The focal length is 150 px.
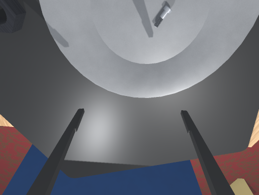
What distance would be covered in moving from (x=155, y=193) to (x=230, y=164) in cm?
182.9

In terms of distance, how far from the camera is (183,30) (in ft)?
0.608

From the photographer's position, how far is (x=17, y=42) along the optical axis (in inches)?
7.74

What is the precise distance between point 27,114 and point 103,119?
13.6 centimetres

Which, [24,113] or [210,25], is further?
[24,113]

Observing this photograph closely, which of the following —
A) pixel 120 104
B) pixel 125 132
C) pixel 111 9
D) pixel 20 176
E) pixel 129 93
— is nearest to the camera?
pixel 111 9

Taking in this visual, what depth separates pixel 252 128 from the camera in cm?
29.8

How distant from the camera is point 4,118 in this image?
0.920ft

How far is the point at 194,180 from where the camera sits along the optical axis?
548 millimetres

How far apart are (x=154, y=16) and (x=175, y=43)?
0.044 metres

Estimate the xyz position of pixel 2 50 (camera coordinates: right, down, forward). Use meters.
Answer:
(-0.169, -0.063, 0.202)

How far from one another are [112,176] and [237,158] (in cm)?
184.9

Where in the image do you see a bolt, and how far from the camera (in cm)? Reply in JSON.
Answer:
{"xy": [163, 16], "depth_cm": 16.9}

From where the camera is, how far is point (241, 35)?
0.586ft

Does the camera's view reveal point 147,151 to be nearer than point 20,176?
Yes

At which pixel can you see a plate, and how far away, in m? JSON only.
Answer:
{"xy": [144, 49], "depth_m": 0.199}

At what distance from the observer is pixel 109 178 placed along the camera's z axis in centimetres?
51.0

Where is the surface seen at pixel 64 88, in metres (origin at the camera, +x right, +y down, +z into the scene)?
(-0.102, -0.014, 0.239)

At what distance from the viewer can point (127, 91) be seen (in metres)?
0.225
